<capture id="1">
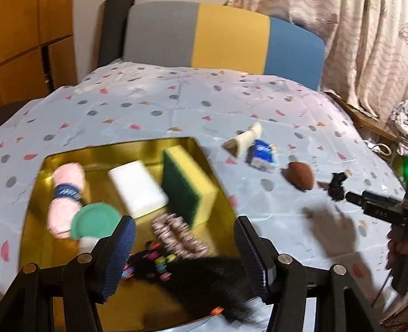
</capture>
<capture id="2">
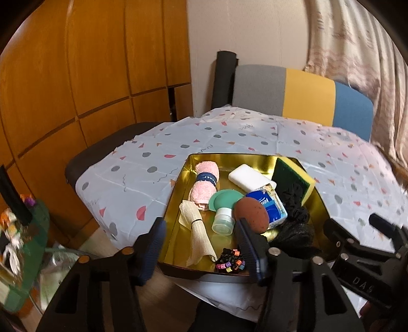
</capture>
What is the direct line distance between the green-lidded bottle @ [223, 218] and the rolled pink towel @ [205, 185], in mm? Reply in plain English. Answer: The segment joining the green-lidded bottle @ [223, 218] and the rolled pink towel @ [205, 185] has a length of 83 mm.
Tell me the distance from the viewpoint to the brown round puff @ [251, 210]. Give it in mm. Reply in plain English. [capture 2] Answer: The distance between the lens and the brown round puff @ [251, 210] is 211 mm.
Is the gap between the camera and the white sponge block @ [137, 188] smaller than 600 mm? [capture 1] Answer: Yes
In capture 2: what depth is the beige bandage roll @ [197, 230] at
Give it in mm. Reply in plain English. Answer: From the lens, the beige bandage roll @ [197, 230] is about 216 mm away.
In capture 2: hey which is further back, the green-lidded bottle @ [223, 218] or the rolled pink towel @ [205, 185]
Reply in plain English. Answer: Of the green-lidded bottle @ [223, 218] and the rolled pink towel @ [205, 185], the one farther from the camera is the rolled pink towel.
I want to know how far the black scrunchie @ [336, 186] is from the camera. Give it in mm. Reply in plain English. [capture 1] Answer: The black scrunchie @ [336, 186] appears at a camera distance of 380 mm.
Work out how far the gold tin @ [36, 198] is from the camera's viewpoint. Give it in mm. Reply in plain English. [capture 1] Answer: From the lens, the gold tin @ [36, 198] is about 216 mm away.
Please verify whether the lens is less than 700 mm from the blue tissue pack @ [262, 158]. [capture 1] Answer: Yes
